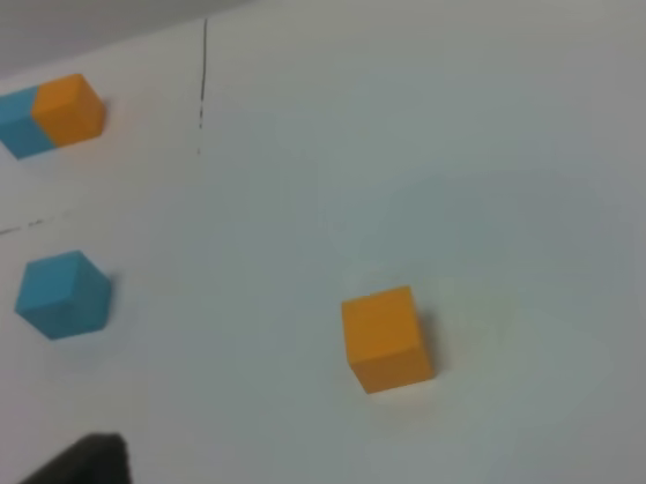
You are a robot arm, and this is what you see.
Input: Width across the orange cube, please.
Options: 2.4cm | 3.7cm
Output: 3.7cm
